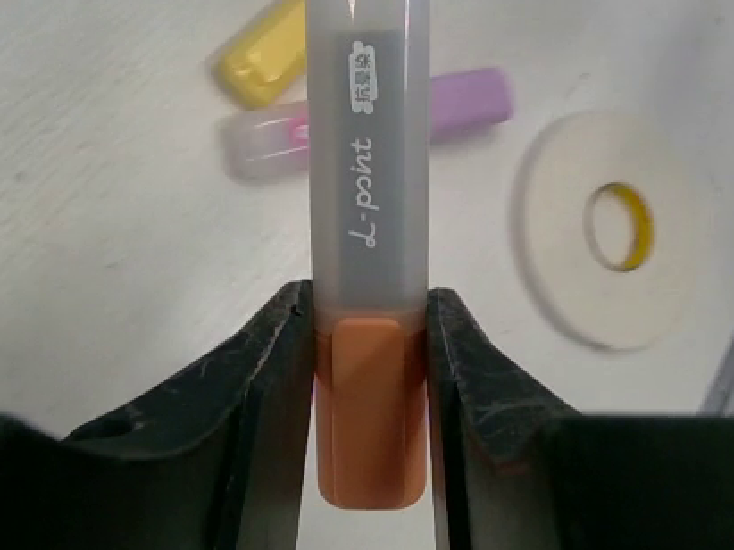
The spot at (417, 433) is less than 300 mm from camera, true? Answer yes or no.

yes

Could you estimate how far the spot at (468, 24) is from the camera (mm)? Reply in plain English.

The distance between the lens and the spot at (468, 24) is 299 mm.

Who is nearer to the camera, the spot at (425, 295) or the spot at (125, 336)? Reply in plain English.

In the depth comparison of the spot at (425, 295) and the spot at (125, 336), the closer one is the spot at (425, 295).

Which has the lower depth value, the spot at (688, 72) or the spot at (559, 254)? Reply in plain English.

Between the spot at (688, 72) and the spot at (559, 254), the one more in the foreground is the spot at (559, 254).

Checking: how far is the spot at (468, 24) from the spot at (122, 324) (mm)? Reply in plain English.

The estimated distance from the spot at (122, 324) to the spot at (468, 24) is 189 mm.

